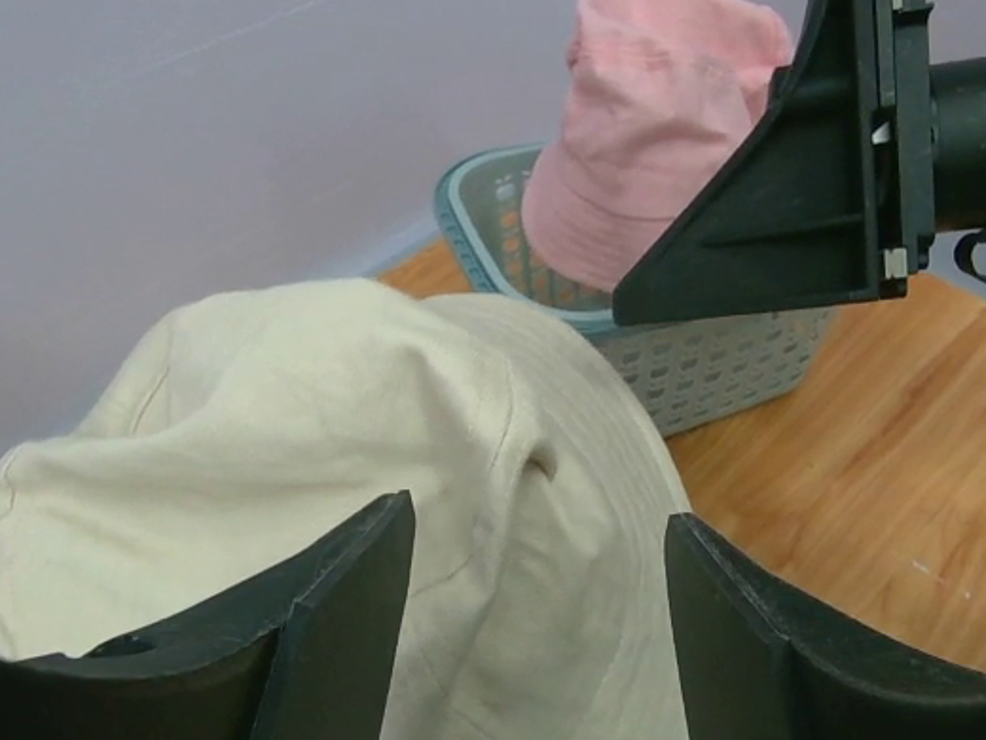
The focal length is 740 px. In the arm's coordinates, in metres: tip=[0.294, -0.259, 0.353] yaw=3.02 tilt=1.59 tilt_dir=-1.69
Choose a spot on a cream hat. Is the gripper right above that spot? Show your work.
Cream hat: at (270, 410)
Going straight down, the gripper lands at: (549, 641)
Offset right in the image: about -0.067 m
Offset up in the image: about 0.036 m
Image right, in the arm's axes = (cos(yaw), sin(yaw)) = (cos(3.02), sin(3.02)) = (-0.993, 0.121)
Image up, in the arm's axes = (-sin(yaw), cos(yaw)) = (-0.121, -0.993)
Move = offset right * image right + offset up * image up = -0.067 * (-0.993, 0.121) + 0.036 * (-0.121, -0.993) = (0.062, -0.044) m
New position = tip + move = (0.294, -0.259) + (0.062, -0.044) = (0.356, -0.303) m
Length of the move = sqrt(0.062^2 + (-0.044)^2) = 0.076 m
Lined up (within 0.02 m)? 0.076 >= 0.02, so no
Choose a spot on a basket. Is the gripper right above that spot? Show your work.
Basket: at (700, 372)
Going straight down, the gripper lands at: (549, 641)
Offset right in the image: about 0.093 m
Offset up in the image: about 0.288 m
Image right, in the arm's axes = (cos(yaw), sin(yaw)) = (cos(3.02), sin(3.02)) = (-0.993, 0.121)
Image up, in the arm's axes = (-sin(yaw), cos(yaw)) = (-0.121, -0.993)
Move = offset right * image right + offset up * image up = 0.093 * (-0.993, 0.121) + 0.288 * (-0.121, -0.993) = (-0.127, -0.275) m
New position = tip + move = (0.294, -0.259) + (-0.127, -0.275) = (0.167, -0.534) m
Length of the move = sqrt((-0.127)^2 + (-0.275)^2) = 0.303 m
Lined up (within 0.02 m)? 0.303 >= 0.02, so no
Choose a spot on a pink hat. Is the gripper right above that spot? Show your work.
Pink hat: at (674, 59)
Going straight down, the gripper lands at: (549, 641)
Offset right in the image: about 0.059 m
Offset up in the image: about 0.301 m
Image right, in the arm's axes = (cos(yaw), sin(yaw)) = (cos(3.02), sin(3.02)) = (-0.993, 0.121)
Image up, in the arm's axes = (-sin(yaw), cos(yaw)) = (-0.121, -0.993)
Move = offset right * image right + offset up * image up = 0.059 * (-0.993, 0.121) + 0.301 * (-0.121, -0.993) = (-0.095, -0.292) m
New position = tip + move = (0.294, -0.259) + (-0.095, -0.292) = (0.199, -0.551) m
Length of the move = sqrt((-0.095)^2 + (-0.292)^2) = 0.307 m
Lined up (within 0.02 m)? 0.307 >= 0.02, so no
